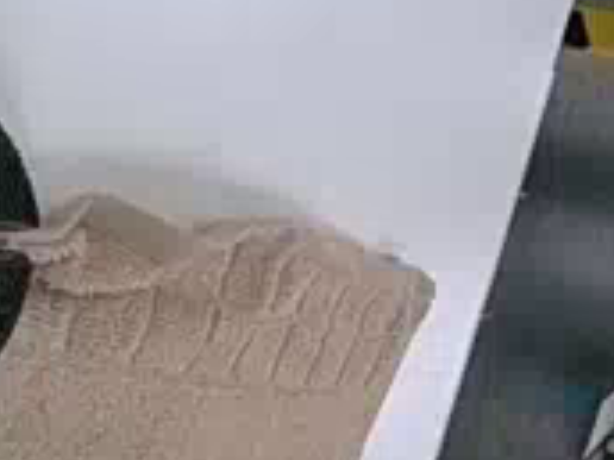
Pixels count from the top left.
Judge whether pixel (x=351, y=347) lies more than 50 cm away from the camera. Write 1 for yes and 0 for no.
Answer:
0
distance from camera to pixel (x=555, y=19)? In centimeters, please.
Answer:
Roughly 47.2 cm.
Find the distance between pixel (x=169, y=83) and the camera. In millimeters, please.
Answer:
Roughly 232 mm.
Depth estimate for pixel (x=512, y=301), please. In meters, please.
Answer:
Roughly 3.451 m.
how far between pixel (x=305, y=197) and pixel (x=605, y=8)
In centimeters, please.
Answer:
Roughly 188.7 cm.
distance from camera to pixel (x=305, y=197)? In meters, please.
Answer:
Roughly 0.311 m.
